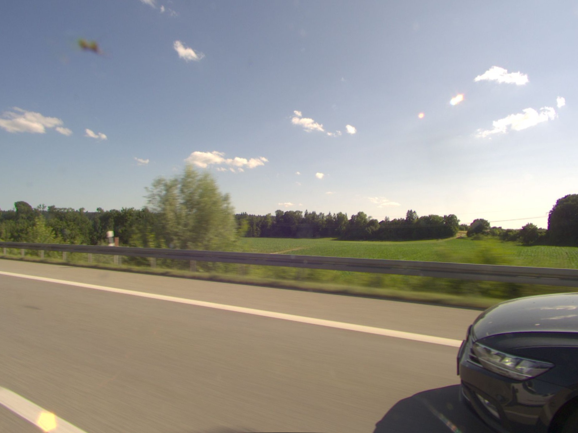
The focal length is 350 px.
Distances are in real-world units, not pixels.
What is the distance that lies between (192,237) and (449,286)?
1190cm

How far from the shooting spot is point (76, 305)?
6569 millimetres

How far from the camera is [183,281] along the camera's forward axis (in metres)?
9.50

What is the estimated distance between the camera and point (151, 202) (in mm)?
19730

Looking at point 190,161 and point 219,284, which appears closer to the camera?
point 219,284

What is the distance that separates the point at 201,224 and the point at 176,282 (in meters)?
9.68

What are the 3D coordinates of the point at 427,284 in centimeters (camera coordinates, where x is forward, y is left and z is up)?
(1055, -406, -194)

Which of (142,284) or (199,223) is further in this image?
(199,223)

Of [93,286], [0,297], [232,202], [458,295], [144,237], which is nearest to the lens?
[0,297]

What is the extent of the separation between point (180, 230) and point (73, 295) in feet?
31.9

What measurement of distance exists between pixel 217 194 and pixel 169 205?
258cm

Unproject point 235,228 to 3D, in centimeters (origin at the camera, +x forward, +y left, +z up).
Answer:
(1983, 305, -63)

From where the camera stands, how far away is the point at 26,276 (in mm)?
10203

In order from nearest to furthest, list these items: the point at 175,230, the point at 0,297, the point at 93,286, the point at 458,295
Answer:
the point at 0,297, the point at 93,286, the point at 458,295, the point at 175,230

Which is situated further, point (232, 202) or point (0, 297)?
point (232, 202)

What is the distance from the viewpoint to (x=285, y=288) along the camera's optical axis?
8.41 meters

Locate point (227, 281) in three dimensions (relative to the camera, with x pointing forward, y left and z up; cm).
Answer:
(949, 168, -169)

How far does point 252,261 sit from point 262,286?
116cm

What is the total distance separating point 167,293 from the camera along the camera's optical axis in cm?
779

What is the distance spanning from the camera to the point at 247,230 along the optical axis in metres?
18.0

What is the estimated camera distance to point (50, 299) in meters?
7.12

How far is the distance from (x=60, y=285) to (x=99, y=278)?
1.30 m

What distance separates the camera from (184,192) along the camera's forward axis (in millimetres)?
19954
